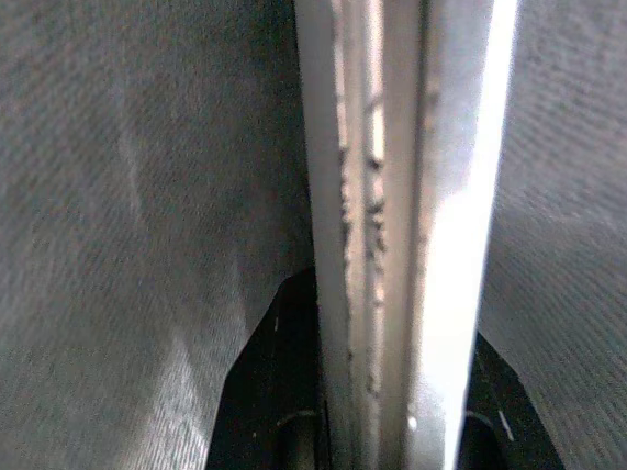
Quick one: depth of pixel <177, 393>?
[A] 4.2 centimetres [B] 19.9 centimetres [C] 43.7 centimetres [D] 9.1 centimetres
[D] 9.1 centimetres
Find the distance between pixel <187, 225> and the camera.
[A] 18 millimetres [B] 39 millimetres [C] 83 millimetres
[C] 83 millimetres
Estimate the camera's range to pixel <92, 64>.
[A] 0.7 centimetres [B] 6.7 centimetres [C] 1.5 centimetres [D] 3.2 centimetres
[B] 6.7 centimetres
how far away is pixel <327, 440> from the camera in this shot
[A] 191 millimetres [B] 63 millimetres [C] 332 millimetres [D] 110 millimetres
[B] 63 millimetres
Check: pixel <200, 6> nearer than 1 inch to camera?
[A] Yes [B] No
[B] No
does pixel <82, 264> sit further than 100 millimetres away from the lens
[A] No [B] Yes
[A] No
